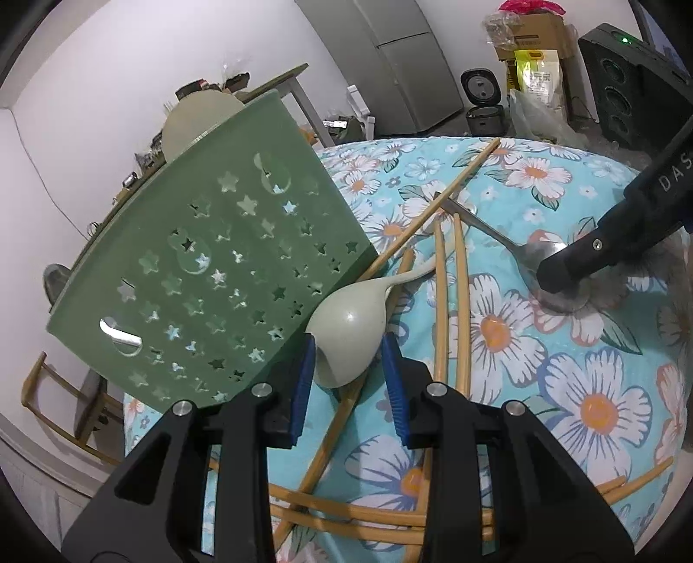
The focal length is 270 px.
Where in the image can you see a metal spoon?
[537,256]

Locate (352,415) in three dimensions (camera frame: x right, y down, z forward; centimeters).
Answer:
(0.2, 7.1, 12.2)

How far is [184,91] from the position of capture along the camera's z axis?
107.5cm

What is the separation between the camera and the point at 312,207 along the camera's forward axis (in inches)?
5.89

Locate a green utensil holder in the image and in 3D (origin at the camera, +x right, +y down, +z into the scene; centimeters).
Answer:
(207, 269), at (-7.0, -0.3, 11.9)

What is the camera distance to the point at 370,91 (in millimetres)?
1719

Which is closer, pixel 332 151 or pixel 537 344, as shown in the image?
pixel 537 344

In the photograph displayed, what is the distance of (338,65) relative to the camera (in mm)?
1716

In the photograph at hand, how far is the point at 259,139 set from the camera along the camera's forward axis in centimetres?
11.8

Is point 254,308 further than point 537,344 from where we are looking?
Yes

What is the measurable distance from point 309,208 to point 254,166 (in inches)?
1.61

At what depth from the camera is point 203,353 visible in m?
0.126

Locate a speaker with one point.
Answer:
[624,82]

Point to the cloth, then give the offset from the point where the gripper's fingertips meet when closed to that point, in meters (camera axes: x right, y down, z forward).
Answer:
(563,390), offset (0.093, 0.015, -0.052)

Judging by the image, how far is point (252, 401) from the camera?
0.227ft

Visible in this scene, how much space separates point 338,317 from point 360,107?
2.150 metres

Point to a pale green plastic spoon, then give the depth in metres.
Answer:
[347, 334], 0.121 metres

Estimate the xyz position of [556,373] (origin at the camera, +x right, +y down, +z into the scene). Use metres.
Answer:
(0.093, 0.043, 0.086)

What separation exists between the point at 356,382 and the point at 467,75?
1.814 meters

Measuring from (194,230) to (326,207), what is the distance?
0.255ft

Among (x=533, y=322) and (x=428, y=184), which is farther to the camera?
(x=428, y=184)

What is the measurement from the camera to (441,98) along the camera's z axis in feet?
5.395

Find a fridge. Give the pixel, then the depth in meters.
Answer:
(403, 56), 1.363 meters
